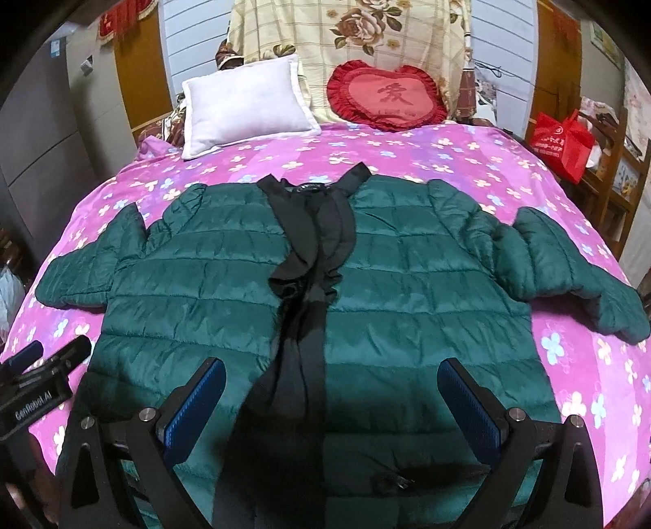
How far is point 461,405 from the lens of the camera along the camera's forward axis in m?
0.081

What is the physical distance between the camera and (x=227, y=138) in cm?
60.0

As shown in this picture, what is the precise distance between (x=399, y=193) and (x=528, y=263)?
7.36 inches

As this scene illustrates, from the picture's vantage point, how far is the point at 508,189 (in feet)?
1.359

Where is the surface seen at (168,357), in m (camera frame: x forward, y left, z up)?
(0.175, 0.134, -0.057)

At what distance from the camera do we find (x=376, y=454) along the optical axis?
12.9cm

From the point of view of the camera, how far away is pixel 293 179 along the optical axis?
0.419m

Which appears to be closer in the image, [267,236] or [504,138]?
[267,236]

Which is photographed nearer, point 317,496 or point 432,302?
point 317,496

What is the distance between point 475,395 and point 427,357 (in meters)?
0.102

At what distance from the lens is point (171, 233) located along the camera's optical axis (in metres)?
0.284

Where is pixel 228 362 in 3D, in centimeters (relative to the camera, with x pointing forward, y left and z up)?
(17.5, 7.6, -5.6)

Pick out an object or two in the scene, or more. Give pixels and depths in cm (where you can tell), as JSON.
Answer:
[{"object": "white pillow", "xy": [244, 110], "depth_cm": 58.3}, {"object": "red bag", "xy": [564, 140]}, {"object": "pocket zipper", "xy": [391, 482], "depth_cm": 11.6}, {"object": "pink flowered cover", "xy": [448, 163], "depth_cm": 47.8}, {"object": "black lining strip", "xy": [313, 277], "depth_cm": 22.1}, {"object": "red heart cushion", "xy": [387, 96], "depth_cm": 70.4}]

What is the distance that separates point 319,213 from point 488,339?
0.721 feet

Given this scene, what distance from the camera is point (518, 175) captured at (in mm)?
461

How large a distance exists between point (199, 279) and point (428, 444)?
0.796 ft

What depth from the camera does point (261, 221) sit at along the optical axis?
0.944 ft

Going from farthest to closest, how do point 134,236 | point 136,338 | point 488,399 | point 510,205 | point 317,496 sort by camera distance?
point 510,205 → point 134,236 → point 136,338 → point 317,496 → point 488,399
